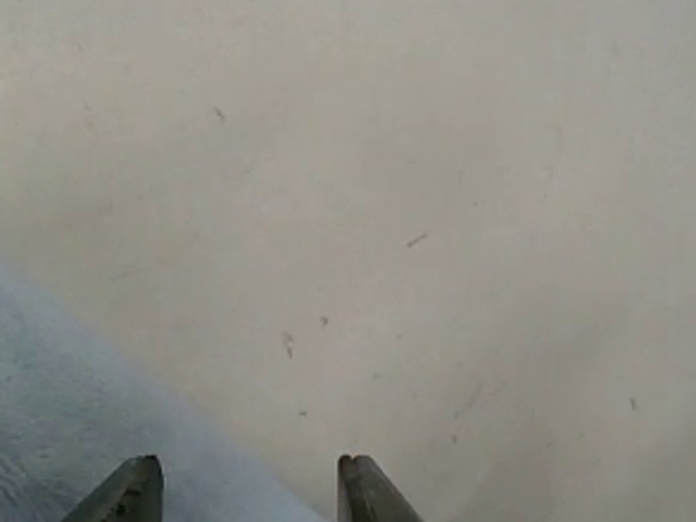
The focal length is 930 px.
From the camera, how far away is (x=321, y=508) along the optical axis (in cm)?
26.2

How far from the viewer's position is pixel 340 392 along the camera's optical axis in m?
0.271

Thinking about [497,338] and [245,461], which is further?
[497,338]

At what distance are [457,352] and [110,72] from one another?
146 mm

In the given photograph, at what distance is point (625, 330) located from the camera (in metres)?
0.383

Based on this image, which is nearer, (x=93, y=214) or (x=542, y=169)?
(x=93, y=214)

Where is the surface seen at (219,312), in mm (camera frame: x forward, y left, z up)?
(243, 34, -14)

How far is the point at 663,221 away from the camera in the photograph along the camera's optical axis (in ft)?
1.349

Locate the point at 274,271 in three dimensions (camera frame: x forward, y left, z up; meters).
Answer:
(0.257, 0.021, -0.003)

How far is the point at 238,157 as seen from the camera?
0.252 meters

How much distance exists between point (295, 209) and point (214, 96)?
0.130 ft

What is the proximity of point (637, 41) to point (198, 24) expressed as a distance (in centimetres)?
23.1

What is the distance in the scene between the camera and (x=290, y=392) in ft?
0.846

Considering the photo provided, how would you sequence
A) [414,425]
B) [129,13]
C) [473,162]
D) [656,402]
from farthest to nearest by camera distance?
1. [656,402]
2. [473,162]
3. [414,425]
4. [129,13]

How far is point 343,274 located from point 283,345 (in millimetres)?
31

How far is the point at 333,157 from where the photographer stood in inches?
10.88

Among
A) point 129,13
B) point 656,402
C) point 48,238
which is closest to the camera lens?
point 48,238

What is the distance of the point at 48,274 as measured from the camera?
211 mm

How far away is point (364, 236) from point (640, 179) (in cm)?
16.8

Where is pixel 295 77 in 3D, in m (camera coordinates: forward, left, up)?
(0.269, 0.015, 0.053)

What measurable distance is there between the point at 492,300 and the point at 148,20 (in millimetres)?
153

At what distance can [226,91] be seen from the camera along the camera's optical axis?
251 mm

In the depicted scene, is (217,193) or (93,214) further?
(217,193)
